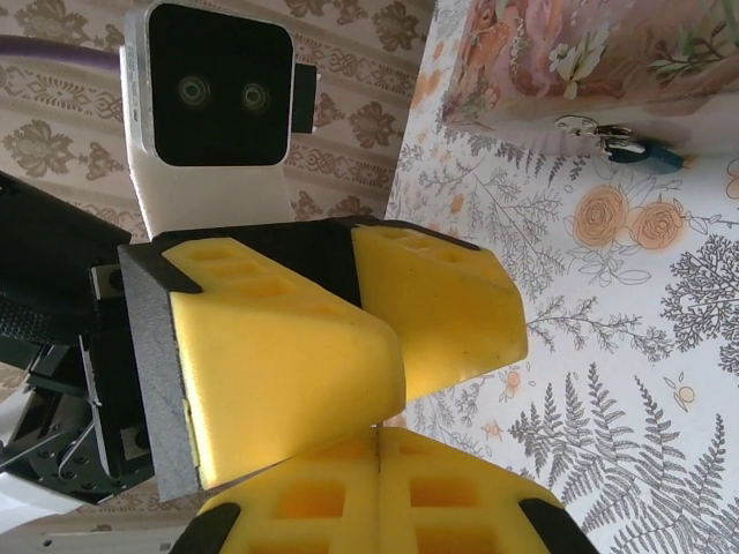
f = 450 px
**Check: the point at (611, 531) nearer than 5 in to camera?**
no

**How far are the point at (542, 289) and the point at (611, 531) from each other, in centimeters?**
15.2 cm

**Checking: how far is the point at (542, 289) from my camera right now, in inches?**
12.6 in

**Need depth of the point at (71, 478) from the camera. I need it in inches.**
8.2 in

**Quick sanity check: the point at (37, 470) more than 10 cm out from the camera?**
yes

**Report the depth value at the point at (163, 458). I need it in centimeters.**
9.1 cm

